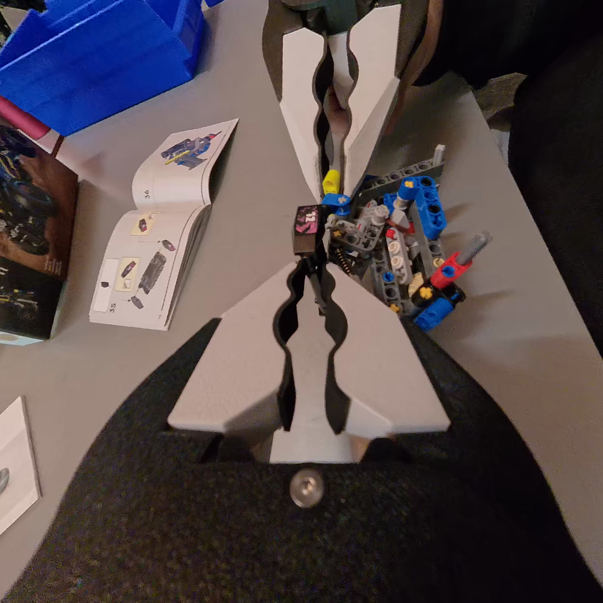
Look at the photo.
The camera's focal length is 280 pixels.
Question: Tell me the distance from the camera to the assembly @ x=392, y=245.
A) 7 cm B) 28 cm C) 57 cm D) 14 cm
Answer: D) 14 cm

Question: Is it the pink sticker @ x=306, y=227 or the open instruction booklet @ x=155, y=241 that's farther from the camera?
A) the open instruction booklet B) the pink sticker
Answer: A) the open instruction booklet

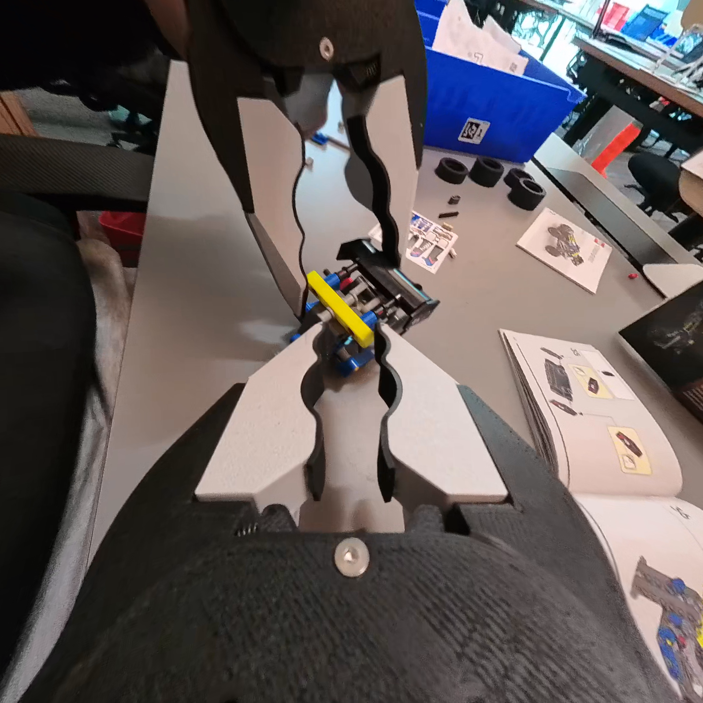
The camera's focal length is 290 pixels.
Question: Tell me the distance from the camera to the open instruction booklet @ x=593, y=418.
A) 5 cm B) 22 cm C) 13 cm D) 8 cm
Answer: B) 22 cm

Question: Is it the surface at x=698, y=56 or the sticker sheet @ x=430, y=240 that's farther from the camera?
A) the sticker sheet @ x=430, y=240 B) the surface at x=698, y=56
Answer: B) the surface at x=698, y=56

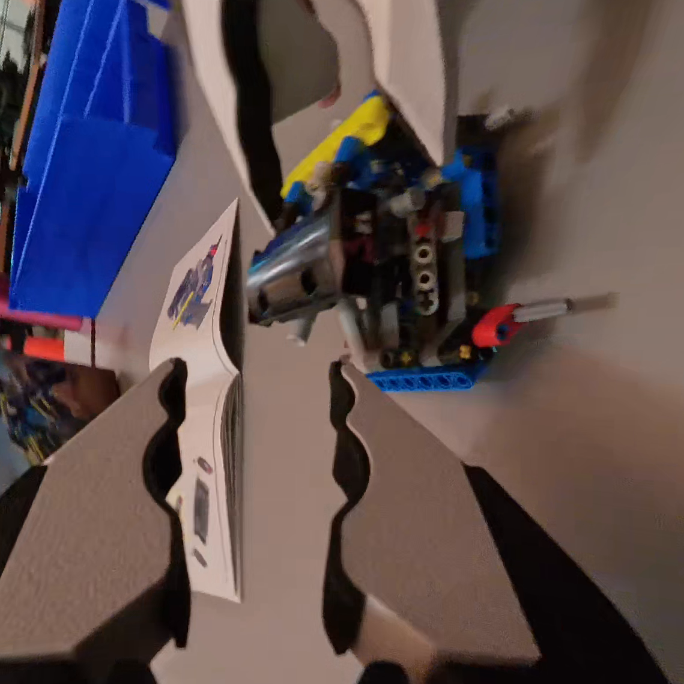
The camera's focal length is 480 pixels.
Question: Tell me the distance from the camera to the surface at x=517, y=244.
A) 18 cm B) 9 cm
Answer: A) 18 cm

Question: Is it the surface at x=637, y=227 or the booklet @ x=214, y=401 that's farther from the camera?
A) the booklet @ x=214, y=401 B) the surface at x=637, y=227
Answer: A) the booklet @ x=214, y=401

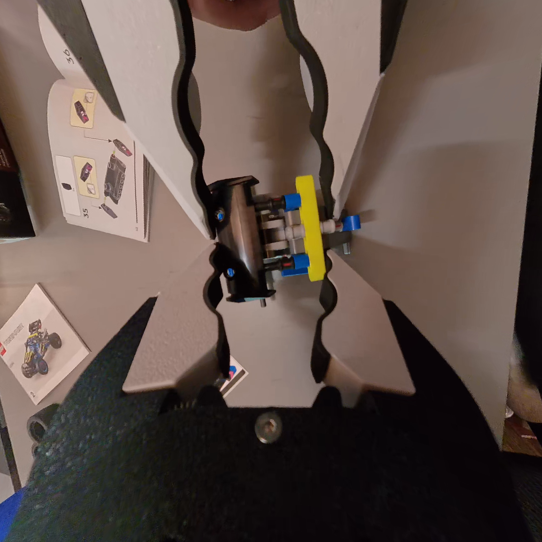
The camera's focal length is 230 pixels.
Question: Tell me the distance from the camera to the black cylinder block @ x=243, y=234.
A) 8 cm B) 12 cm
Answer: B) 12 cm

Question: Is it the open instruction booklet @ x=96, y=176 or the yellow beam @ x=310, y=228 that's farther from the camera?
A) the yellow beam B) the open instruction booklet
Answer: B) the open instruction booklet

